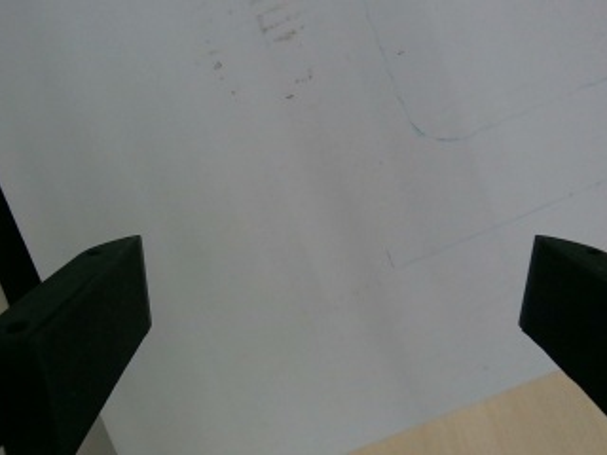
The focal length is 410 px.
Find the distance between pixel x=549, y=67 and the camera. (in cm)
approx. 32.8 centimeters
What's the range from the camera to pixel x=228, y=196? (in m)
approx. 0.318 meters
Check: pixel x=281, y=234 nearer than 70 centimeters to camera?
yes
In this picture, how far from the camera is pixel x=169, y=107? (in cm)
approx. 31.4 centimeters
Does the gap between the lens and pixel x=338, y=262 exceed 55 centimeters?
no
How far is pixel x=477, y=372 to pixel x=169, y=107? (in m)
approx. 0.320 meters
